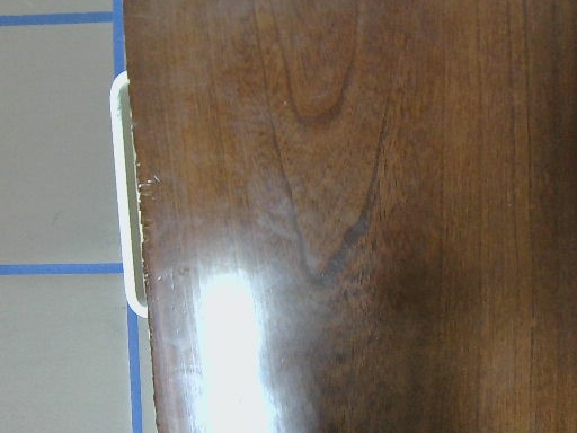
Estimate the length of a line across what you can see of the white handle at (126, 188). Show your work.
Real size: about 16.8 cm
Opposite edges: (116, 77), (138, 314)
Size in pixels = sqrt((138 - 116)^2 + (314 - 77)^2) = 238 px
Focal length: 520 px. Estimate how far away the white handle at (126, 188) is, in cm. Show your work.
Distance = focal length * real size / size in pixels = 520 * 16.8 / 238 = 36.7 cm
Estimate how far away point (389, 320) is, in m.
0.302
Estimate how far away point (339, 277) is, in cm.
30.0
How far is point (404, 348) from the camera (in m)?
0.304
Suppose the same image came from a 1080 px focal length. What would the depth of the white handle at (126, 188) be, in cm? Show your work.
Distance = focal length * real size / size in pixels = 1080 * 16.8 / 238 = 76.2 cm
